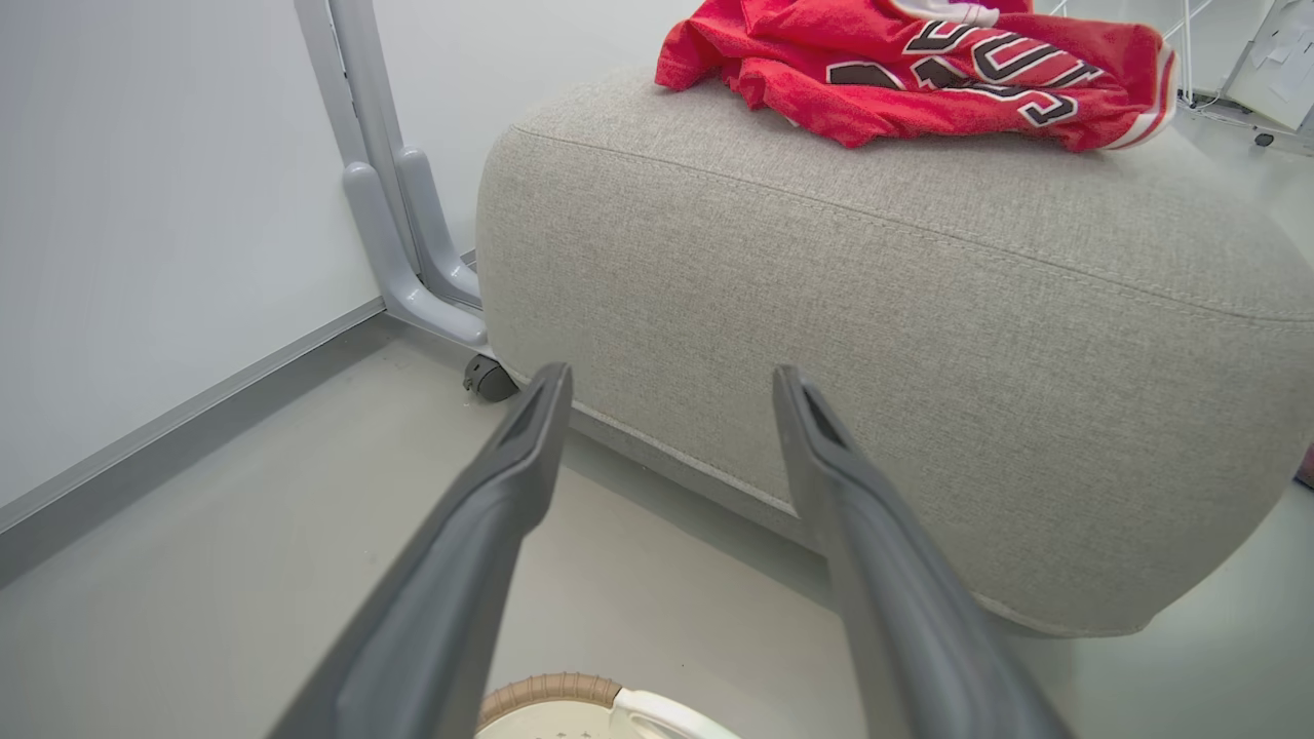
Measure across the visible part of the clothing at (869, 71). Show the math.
Real size ≈ 29.2 cm
Edge pixels: (657, 68), (1174, 77)
Size in the image = √((1174 − 657)² + (77 − 68)²) = 517 px
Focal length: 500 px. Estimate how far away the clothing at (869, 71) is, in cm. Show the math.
Depth = focal length × real size ÷ size in the image = 500 × 29.2 ÷ 517 = 28.2 cm
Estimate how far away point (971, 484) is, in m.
0.266
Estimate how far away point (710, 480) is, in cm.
38.5
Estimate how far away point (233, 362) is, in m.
0.476
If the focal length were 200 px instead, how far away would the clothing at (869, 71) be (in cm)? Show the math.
Depth = focal length × real size ÷ size in the image = 200 × 29.2 ÷ 517 = 11.3 cm
